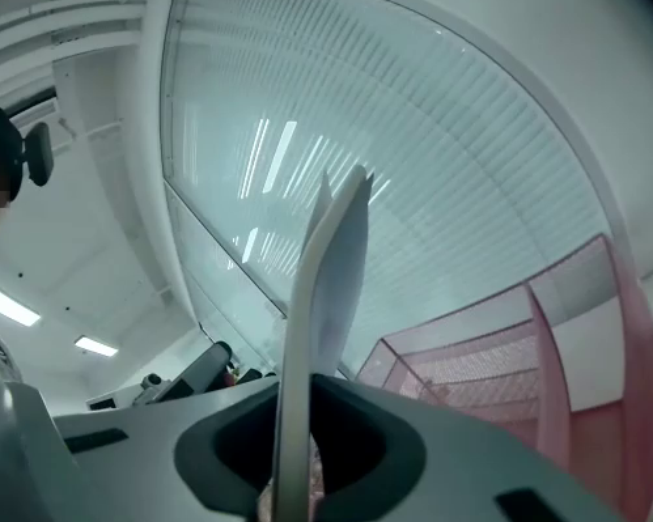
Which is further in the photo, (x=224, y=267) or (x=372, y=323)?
(x=224, y=267)

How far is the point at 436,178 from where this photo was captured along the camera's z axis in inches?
14.22

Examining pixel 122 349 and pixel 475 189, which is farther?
pixel 122 349

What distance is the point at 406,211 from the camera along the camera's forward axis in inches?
16.84

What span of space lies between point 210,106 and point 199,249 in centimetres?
89.9

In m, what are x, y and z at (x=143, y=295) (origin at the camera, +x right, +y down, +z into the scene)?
(-3.226, 0.541, 2.605)

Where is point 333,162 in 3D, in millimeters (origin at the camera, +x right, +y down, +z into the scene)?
(19, -236, 458)

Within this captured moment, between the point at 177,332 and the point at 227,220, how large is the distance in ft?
13.88

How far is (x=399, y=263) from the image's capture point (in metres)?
0.50

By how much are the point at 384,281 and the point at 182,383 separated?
0.52 meters

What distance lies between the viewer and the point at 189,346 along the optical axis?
3.49 meters

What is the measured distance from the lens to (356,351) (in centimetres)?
77.2

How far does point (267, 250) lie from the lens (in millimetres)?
767

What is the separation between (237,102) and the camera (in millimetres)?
481

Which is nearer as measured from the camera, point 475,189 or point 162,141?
point 475,189

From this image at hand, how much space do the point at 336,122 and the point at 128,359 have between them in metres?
5.22

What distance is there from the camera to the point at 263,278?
0.88m

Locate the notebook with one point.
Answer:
(323, 330)

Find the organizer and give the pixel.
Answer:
(539, 343)
